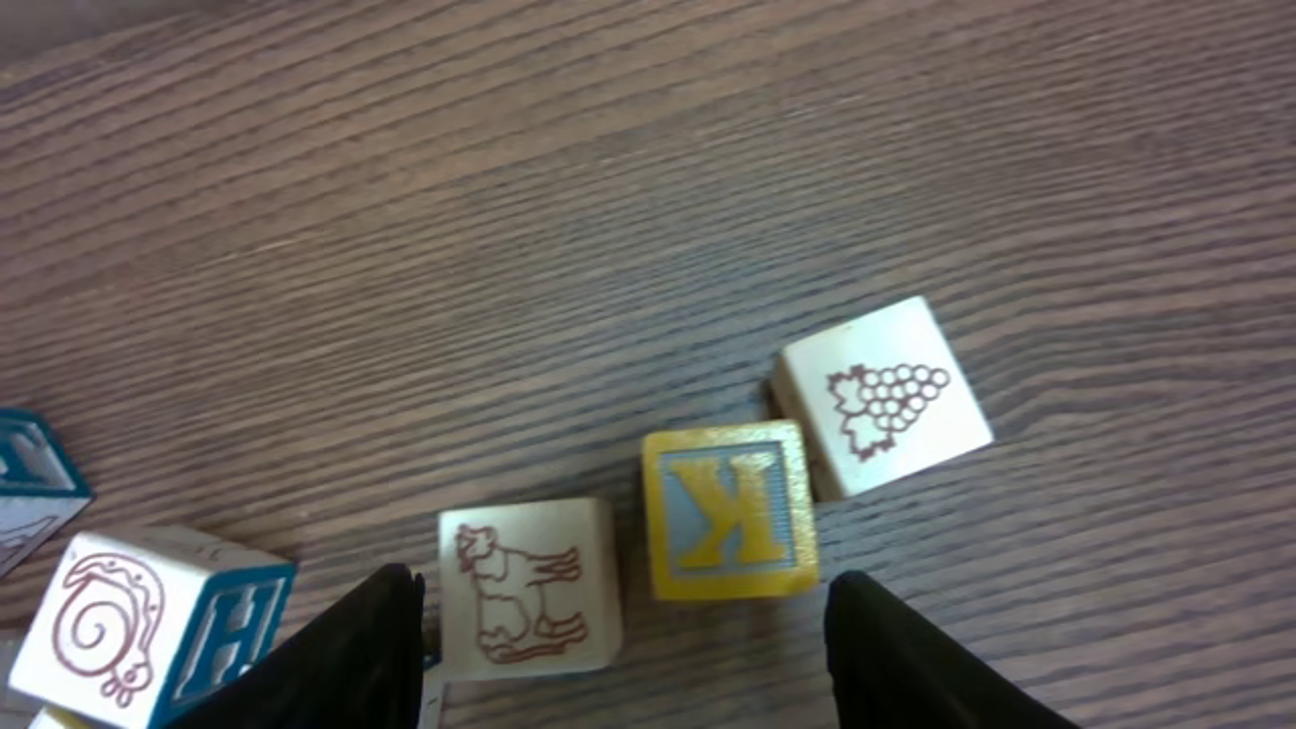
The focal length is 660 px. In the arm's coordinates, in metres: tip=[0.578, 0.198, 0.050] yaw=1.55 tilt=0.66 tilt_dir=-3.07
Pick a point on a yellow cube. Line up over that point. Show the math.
Yellow cube: at (730, 513)
Spot straight below the gripper: (650, 586)
Gap right in the image ≈ 0.014 m
Gap up in the image ≈ 0.012 m
Image right, in the arm's axes = (cos(yaw), sin(yaw)) = (cos(1.55), sin(1.55)) = (0.021, 1.000)
Image up, in the arm's axes = (-sin(yaw), cos(yaw)) = (-1.000, 0.021)
Move = gap right · image right + gap up · image up = 0.014 · (0.021, 1.000) + 0.012 · (-1.000, 0.021) = (-0.012, 0.014) m
New position = tip + move = (0.578, 0.198) + (-0.012, 0.014) = (0.566, 0.212) m
Length of the move = √((-0.012)² + 0.014²) = 0.018 m
Lined up before moving (within 0.02 m)? 0.018 < 0.02, so yes
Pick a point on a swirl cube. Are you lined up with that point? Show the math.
Swirl cube: at (102, 616)
Spot straight below the gripper: (650, 586)
Gap right in the image ≈ -0.105 m
Gap up in the image ≈ -0.008 m
Image right, in the arm's axes = (cos(yaw), sin(yaw)) = (cos(1.55), sin(1.55)) = (0.021, 1.000)
Image up, in the arm's axes = (-sin(yaw), cos(yaw)) = (-1.000, 0.021)
Move = gap right · image right + gap up · image up = -0.105 · (0.021, 1.000) + (-0.008) · (-1.000, 0.021) = (0.006, -0.105) m
New position = tip + move = (0.578, 0.198) + (0.006, -0.105) = (0.584, 0.093) m
Length of the move = √(0.006² + (-0.105)²) = 0.105 m
Lined up (within 0.02 m)? 0.105 ≥ 0.02, so no
